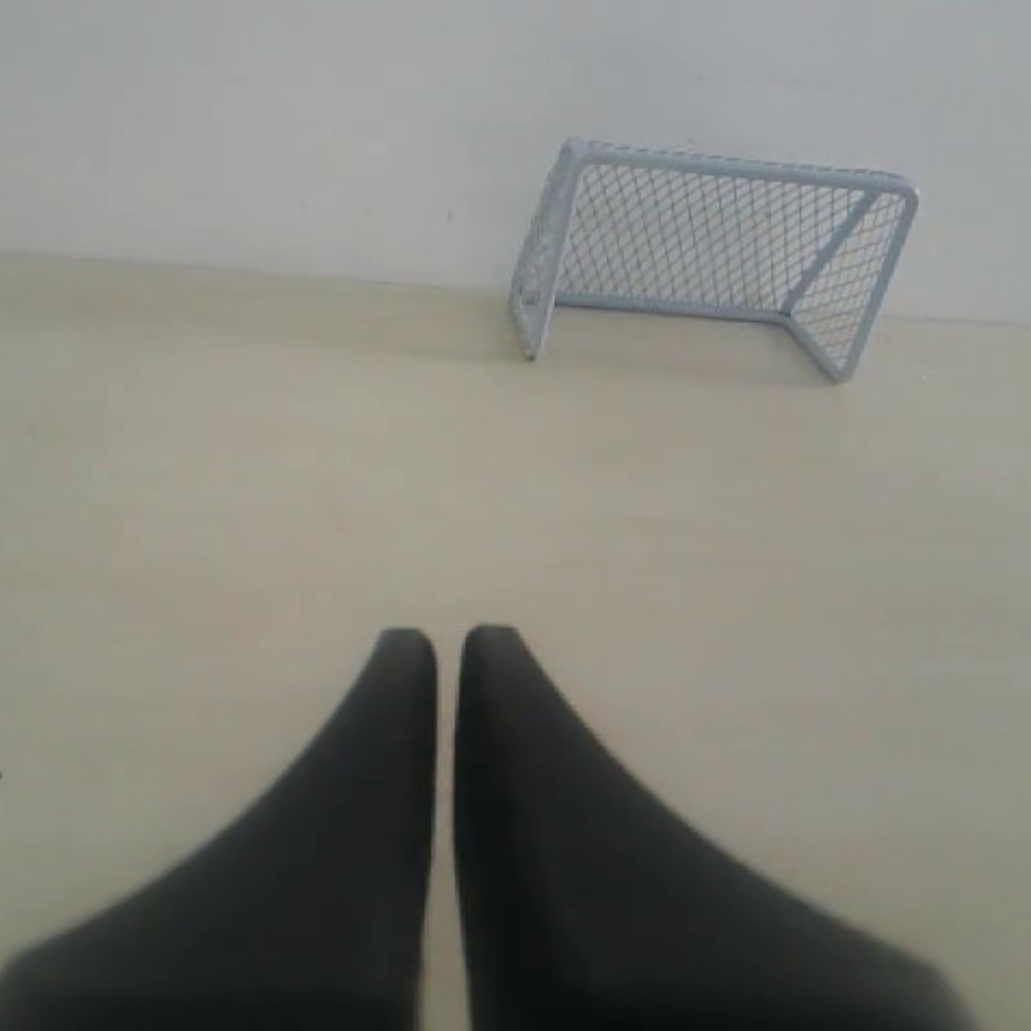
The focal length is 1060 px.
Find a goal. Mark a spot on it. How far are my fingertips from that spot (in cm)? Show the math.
Where the fingertips would meet: at (465, 756), depth ≈ 12.0 cm
Goal: at (707, 252), depth ≈ 68.5 cm
Ahead = object depth - fingertip depth = 68.5 - 12.0 = 56.5 cm
Right of the fingertips ≈ 16.3 cm
Down from the fingertips ≈ -17.3 cm
Straight-line distance = √(ahead² + right² + down²) = √(56.5² + 16.3² + (-17.3)²) = 61.3 cm
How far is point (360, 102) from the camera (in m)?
0.621
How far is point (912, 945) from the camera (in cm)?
31.7
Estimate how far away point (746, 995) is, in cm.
5.2
